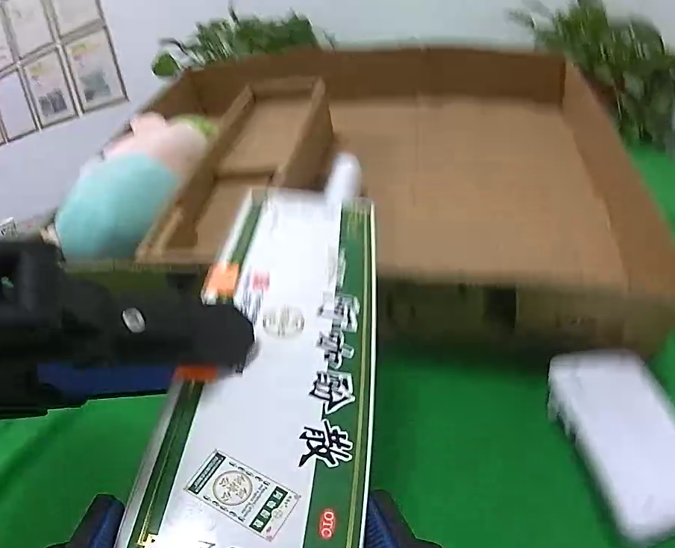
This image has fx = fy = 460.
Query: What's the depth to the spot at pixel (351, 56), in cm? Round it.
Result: It's about 51 centimetres away.
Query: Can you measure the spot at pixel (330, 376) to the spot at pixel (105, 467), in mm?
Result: I get 172 millimetres.
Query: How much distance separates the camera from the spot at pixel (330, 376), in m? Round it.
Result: Estimated at 0.13 metres.
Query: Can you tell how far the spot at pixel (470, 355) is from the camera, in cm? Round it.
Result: The depth is 27 centimetres.
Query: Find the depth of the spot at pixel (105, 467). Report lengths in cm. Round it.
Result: Around 21 centimetres.
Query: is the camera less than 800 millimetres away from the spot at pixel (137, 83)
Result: no
